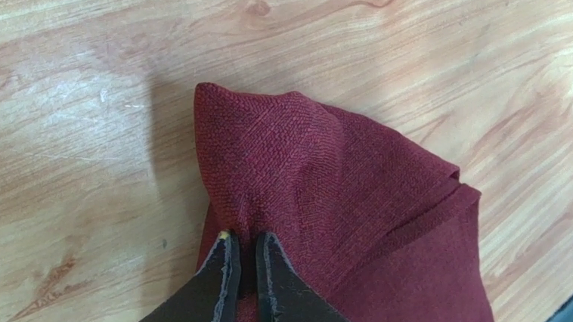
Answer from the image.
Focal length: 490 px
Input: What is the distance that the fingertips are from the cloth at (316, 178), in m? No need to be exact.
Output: 0.05 m
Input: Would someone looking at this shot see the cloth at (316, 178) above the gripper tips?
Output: yes
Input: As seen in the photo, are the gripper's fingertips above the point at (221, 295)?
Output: yes
